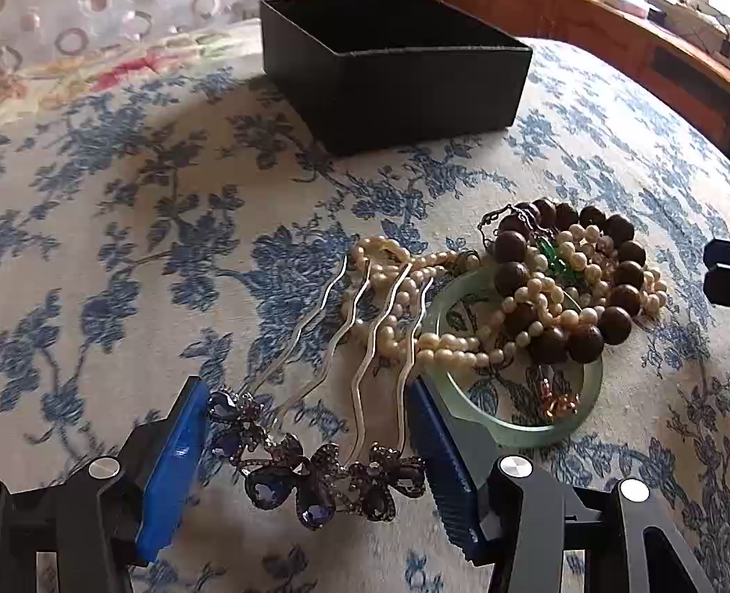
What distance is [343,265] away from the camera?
167mm

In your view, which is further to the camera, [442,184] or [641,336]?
[442,184]

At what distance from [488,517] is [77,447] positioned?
0.122 metres

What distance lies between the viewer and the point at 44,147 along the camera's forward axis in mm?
208

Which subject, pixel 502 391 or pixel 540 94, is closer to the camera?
pixel 502 391

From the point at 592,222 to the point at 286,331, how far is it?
5.59 inches

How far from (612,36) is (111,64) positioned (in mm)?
1540

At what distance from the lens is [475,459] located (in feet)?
0.277

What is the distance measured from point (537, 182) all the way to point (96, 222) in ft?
0.748

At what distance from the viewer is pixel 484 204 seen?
19.8 cm

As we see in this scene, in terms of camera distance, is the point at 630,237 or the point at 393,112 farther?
the point at 393,112

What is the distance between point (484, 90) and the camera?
0.699ft

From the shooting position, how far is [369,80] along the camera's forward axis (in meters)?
0.179

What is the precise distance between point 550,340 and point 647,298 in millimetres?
72

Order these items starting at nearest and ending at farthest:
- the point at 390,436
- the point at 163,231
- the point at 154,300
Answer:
1. the point at 390,436
2. the point at 154,300
3. the point at 163,231

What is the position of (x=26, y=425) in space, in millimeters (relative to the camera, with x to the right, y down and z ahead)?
(-116, 47, 109)

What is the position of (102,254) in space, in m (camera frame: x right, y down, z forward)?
(-0.113, -0.018, 0.158)

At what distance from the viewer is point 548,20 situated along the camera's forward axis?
1.189 m

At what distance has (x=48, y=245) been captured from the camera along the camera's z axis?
159 mm

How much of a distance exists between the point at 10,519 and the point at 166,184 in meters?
0.172

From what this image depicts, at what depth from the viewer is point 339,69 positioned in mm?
167

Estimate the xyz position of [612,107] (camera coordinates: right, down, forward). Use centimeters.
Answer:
(22.6, -16.2, 30.7)

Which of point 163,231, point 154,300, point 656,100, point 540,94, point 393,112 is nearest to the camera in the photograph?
point 154,300
